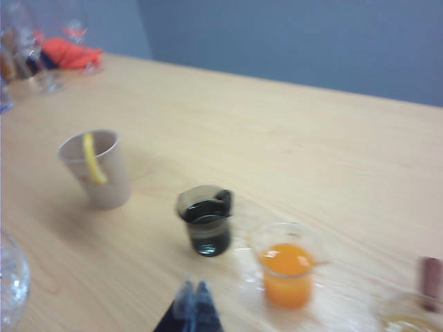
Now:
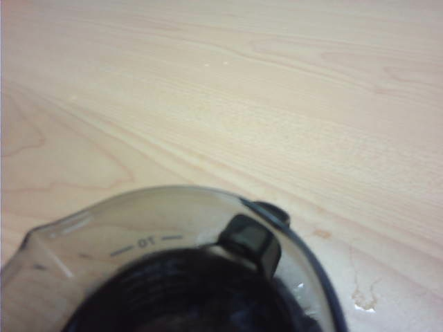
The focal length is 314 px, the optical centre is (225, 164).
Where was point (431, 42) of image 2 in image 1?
[324, 125]
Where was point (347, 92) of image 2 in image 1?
[275, 152]
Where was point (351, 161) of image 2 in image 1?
[267, 180]
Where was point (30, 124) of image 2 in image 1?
[145, 165]
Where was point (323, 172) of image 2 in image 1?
[256, 184]
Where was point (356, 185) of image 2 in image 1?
[266, 188]
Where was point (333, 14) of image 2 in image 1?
[285, 105]
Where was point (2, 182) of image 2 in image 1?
[142, 187]
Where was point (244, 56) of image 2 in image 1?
[236, 131]
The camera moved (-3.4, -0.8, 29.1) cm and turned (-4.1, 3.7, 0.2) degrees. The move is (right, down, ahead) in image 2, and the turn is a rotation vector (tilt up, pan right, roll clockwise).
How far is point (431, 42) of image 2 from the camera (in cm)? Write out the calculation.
In image 1: (324, 125)
Lens distortion: small
Without the rotation = (324, 125) rotated by (4.1, -3.7, -0.2) degrees = (303, 103)
Parallax in x = 303 - 431 = -128 px
Pixels from centre = 303 - 225 = 78 px
Depth = (focal length * move right - pixels from centre * move ahead) / parallax = (314 * (-3.4) - 78 * 29.1) / (-128) = (-1067.6 - 2269.8) / (-128) = -3337.4 / (-128) = 26.1 cm
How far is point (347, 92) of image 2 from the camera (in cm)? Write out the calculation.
In image 1: (275, 152)
Lens distortion: small
Without the rotation = (275, 152) rotated by (4.1, -3.7, -0.2) degrees = (255, 129)
Parallax in x = 255 - 347 = -92 px
Pixels from centre = 255 - 225 = 30 px
Depth = (focal length * move right - pixels from centre * move ahead) / parallax = (314 * (-3.4) - 30 * 29.1) / (-92) = (-1067.6 - 873) / (-92) = -1940.6 / (-92) = 21.1 cm
